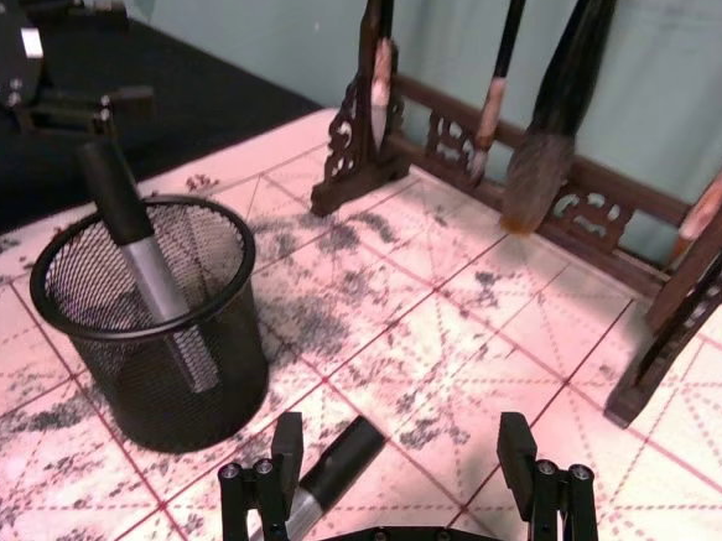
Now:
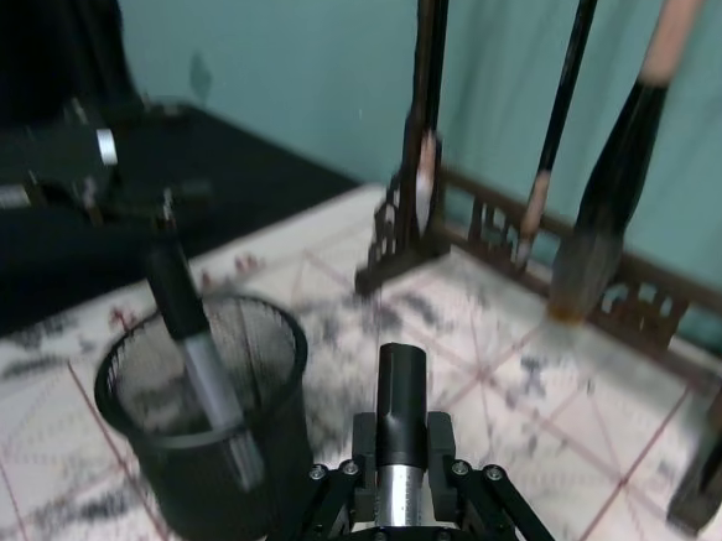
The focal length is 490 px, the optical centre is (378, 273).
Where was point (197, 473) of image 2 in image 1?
[145, 371]
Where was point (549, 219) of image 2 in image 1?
[503, 130]
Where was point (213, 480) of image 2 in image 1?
[163, 379]
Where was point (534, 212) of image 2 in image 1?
[489, 119]
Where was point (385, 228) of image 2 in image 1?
[341, 140]
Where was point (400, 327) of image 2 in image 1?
[357, 245]
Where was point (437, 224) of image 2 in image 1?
[394, 139]
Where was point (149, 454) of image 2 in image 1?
[93, 353]
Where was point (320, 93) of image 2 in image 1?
[273, 6]
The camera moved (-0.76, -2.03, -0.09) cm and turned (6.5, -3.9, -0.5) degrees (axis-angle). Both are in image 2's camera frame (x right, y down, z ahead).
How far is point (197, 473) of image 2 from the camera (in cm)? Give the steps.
In image 1: (145, 371)
Lens distortion: small
With the camera's turn undone = (145, 371) rotated by (-6.5, 3.9, 0.5) degrees = (178, 425)
Shift in y = 425 − 473 = -48 px
Pixels from centre = 425 − 273 = 152 px
Depth = (focal length × move down − pixels from centre × move ahead) ÷ shift = (490 × (-2.03) − 152 × (-0.09)) ÷ (-48) = (-994.7 − (-13.68)) ÷ (-48) = -981.02 ÷ (-48) = 20.4 cm
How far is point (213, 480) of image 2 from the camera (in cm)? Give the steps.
In image 1: (163, 379)
Lens distortion: small
With the camera's turn undone = (163, 379) rotated by (-6.5, 3.9, 0.5) degrees = (195, 433)
Shift in y = 433 − 480 = -47 px
Pixels from centre = 433 − 273 = 160 px
Depth = (focal length × move down − pixels from centre × move ahead) ÷ shift = (490 × (-2.03) − 160 × (-0.09)) ÷ (-47) = (-994.7 − (-14.4)) ÷ (-47) = -980.3 ÷ (-47) = 20.9 cm
